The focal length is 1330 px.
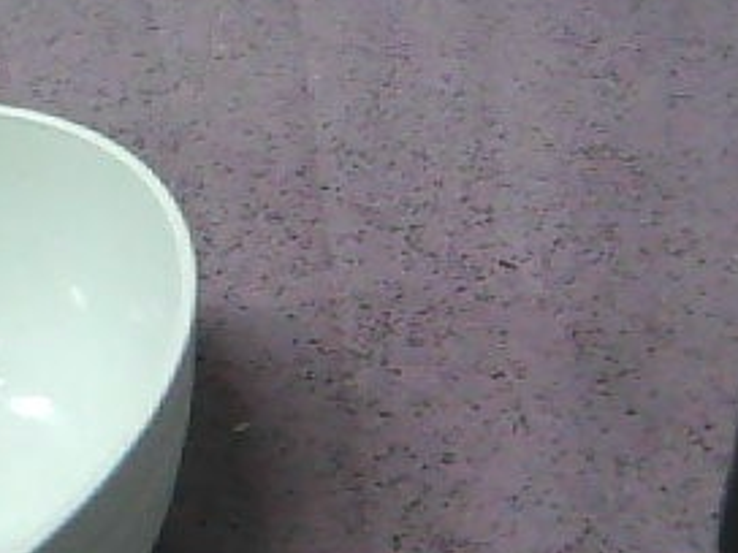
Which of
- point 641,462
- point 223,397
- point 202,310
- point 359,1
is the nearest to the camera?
point 641,462

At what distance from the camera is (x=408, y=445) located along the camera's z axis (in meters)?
0.39

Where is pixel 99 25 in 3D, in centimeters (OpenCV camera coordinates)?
(-12.6, -11.7, 60.9)

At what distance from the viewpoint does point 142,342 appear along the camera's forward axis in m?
0.35

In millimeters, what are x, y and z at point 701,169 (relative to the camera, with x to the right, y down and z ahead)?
(118, -39, 487)

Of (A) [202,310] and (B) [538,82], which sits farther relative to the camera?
(B) [538,82]

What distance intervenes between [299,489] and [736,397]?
0.422ft

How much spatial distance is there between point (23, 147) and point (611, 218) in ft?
0.68

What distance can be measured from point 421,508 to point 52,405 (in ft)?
0.36

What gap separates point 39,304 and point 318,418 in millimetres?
89

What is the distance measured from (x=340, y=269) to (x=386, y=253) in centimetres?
1.7

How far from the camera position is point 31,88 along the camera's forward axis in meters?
0.57

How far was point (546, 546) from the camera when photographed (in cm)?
36.4

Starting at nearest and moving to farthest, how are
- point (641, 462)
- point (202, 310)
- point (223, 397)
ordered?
point (641, 462)
point (223, 397)
point (202, 310)

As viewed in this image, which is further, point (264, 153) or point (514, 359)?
point (264, 153)

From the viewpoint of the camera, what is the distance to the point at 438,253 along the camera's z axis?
461mm

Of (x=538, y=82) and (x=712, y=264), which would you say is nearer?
(x=712, y=264)

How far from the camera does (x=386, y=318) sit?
43.7cm

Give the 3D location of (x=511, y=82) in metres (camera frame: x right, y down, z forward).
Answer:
(0.058, -0.078, 0.542)

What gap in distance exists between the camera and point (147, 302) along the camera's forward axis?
0.34m

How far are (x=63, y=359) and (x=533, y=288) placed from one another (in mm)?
154

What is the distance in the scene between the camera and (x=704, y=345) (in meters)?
0.42

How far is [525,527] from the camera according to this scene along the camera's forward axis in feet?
1.21
